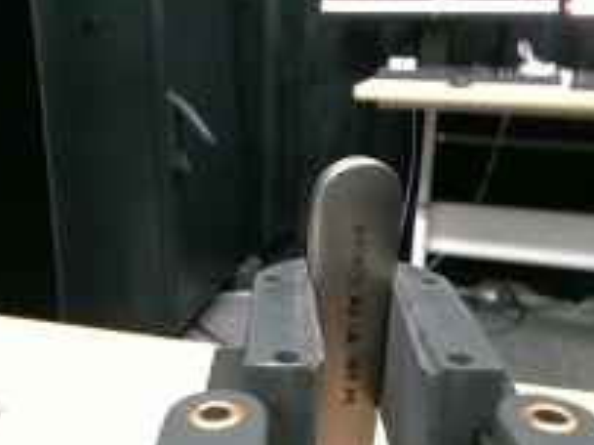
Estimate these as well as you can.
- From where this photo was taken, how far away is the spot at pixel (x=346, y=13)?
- Roughly 1.74 m
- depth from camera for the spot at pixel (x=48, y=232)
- Roughly 1.53 m
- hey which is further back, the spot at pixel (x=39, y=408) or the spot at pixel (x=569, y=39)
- The spot at pixel (x=569, y=39)
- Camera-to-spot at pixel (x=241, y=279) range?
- Roughly 2.18 m
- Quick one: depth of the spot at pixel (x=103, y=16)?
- Roughly 1.46 m
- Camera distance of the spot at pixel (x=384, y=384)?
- Roughly 0.10 m
